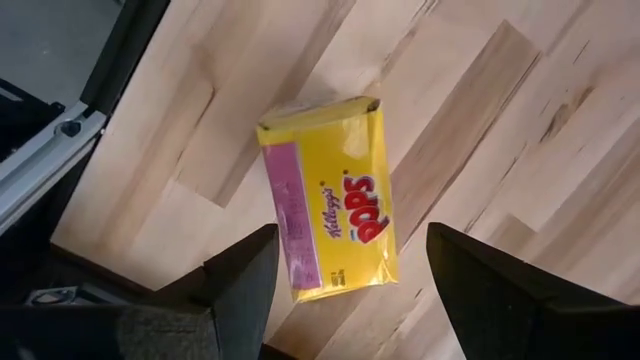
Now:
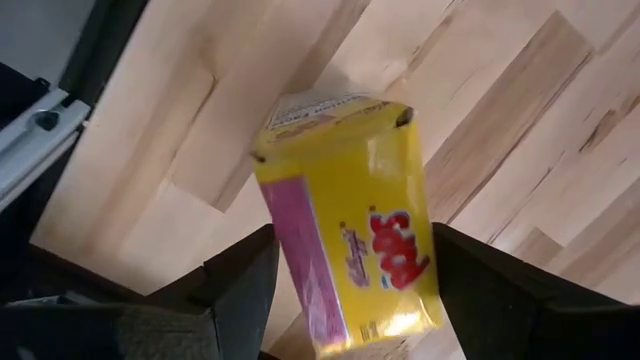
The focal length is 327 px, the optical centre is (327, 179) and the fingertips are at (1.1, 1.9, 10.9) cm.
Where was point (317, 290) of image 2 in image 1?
[298, 238]
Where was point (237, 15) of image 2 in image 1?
[233, 33]
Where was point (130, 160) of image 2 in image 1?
[141, 162]
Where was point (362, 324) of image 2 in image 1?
[333, 271]
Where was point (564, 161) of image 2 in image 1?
[527, 151]
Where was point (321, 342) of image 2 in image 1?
[299, 289]
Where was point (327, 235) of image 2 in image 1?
[310, 191]
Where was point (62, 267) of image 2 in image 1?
[78, 263]
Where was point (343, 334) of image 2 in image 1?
[317, 280]
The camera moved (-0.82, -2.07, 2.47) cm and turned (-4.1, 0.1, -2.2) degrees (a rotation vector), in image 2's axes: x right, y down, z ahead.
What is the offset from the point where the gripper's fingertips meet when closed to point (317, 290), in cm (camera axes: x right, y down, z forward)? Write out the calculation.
Same point in image 1: (298, 238)
Lens distortion: small
With the camera's turn undone = (298, 238) rotated by (4.1, -0.1, 2.2) degrees = (296, 213)
Parallax in y = 213 − 290 = -77 px
Pixels from centre = 213 − 179 = 34 px
Depth = (focal length × move down − pixels from centre × move ahead) ÷ parallax = (327 × (-2.07) − 34 × 2.47) ÷ (-77) = (-676.89 − 83.98) ÷ (-77) = -760.87 ÷ (-77) = 9.9 cm
Right of the camera = (x − centre x) × depth ÷ focal length = (317 − 327) × 9.9 ÷ 327 = -0.3 cm
Down from the camera = (y − centre y) × depth ÷ focal length = (290 − 179) × 9.9 ÷ 327 = 3.4 cm
From the fingertips = (right, down, depth) − fingertips = (-0.3, 3.4, 9.9) − (1.1, 1.9, 10.9) = (-1.4, 1.5, -1.0) cm
Would the fingertips close on that exact spot? maybe
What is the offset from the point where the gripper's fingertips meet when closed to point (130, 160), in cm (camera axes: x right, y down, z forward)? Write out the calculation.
Same point in image 1: (141, 162)
Lens distortion: small
With the camera's turn undone = (141, 162) rotated by (4.1, -0.1, 2.2) degrees = (140, 131)
Parallax in y = 131 − 160 = -29 px
Pixels from centre = 131 − 179 = -48 px
Depth = (focal length × move down − pixels from centre × move ahead) ÷ parallax = (327 × (-2.07) − (-48) × 2.47) ÷ (-29) = (-676.89 − (-118.56)) ÷ (-29) = -558.33 ÷ (-29) = 19.3 cm
Right of the camera = (x − centre x) × depth ÷ focal length = (130 − 327) × 19.3 ÷ 327 = -11.6 cm
Down from the camera = (y − centre y) × depth ÷ focal length = (160 − 179) × 19.3 ÷ 327 = -1.1 cm
From the fingertips = (right, down, depth) − fingertips = (-11.6, -1.1, 19.3) − (1.1, 1.9, 10.9) = (-12.7, -3.0, 8.4) cm
Would the fingertips close on that exact spot? no
